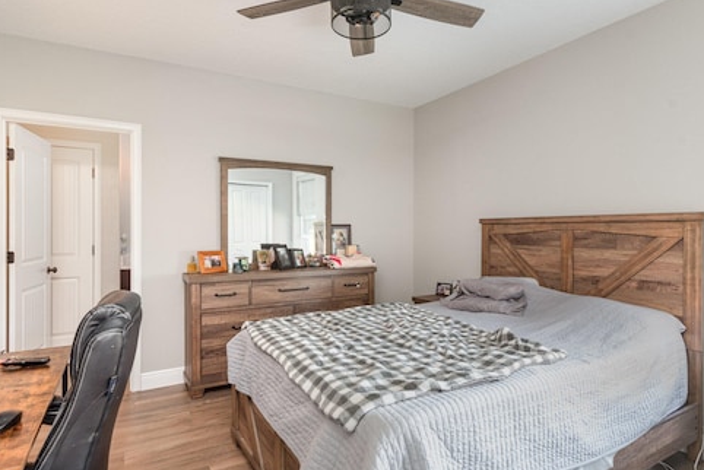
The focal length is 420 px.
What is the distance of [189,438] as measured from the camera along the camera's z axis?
2.73 meters

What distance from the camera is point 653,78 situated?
98.9 inches

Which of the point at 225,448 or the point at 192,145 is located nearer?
the point at 225,448

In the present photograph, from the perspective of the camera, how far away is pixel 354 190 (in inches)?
176

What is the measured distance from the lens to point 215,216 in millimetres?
3851

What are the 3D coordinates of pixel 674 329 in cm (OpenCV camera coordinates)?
(178, 52, 223)

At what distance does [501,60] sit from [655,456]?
2.86 meters

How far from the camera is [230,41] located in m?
3.16

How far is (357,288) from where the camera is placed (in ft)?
13.1

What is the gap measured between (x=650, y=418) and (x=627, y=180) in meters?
1.48

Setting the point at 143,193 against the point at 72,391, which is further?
the point at 143,193

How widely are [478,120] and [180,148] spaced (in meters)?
2.64

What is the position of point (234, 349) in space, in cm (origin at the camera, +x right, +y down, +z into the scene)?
(-67, 66, 249)

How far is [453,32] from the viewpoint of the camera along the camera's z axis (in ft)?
9.54

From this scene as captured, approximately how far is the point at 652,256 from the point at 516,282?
86cm

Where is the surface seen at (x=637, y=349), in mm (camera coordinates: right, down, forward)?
(1415, 568, 2006)

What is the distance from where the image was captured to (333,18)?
206 cm

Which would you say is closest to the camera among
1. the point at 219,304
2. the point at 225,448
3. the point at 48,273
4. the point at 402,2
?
the point at 402,2

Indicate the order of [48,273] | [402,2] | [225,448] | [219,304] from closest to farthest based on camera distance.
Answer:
[402,2] < [225,448] < [219,304] < [48,273]

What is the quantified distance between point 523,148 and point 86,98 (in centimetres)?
344

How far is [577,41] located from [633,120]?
75 centimetres

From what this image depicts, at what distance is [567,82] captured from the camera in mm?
3026

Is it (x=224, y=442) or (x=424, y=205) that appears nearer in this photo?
(x=224, y=442)
